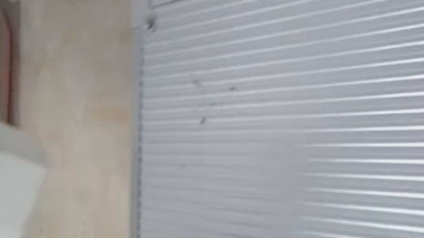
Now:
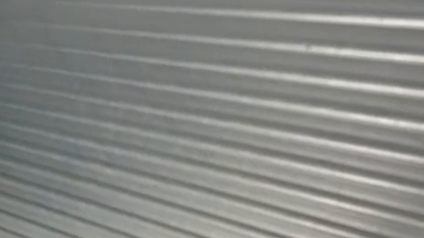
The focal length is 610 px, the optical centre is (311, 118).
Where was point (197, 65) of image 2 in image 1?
out of view
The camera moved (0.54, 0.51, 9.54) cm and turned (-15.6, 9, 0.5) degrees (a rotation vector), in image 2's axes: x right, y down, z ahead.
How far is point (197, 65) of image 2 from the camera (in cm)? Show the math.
Same point in image 1: out of view, so can't triangulate
Depth ≈ 11.8 cm
